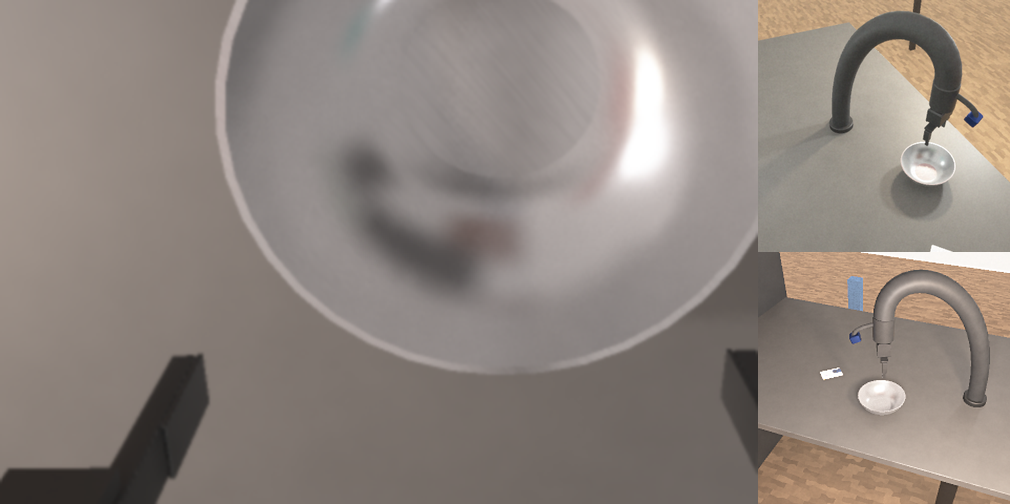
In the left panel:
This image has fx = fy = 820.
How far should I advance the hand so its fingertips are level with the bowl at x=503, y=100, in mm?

171

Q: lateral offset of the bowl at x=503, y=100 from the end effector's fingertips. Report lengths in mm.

15 right

